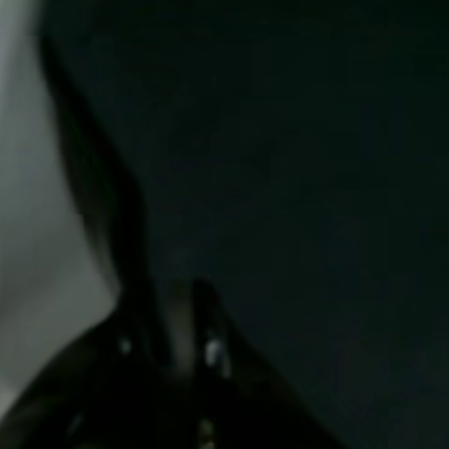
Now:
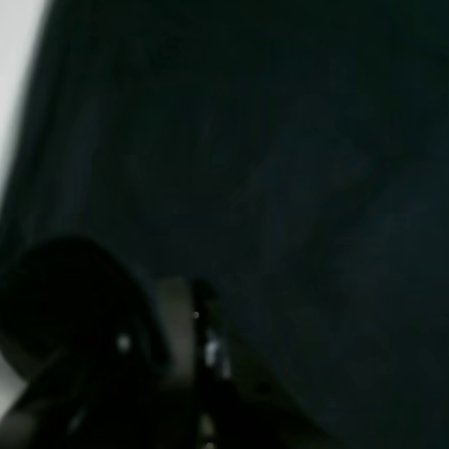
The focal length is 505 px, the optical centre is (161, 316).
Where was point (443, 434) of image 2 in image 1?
out of view
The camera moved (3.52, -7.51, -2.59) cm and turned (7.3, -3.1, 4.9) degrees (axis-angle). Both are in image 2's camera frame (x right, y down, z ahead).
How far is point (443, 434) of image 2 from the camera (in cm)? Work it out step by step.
Same point in image 1: out of view, so can't triangulate
Depth ≈ 18.5 cm
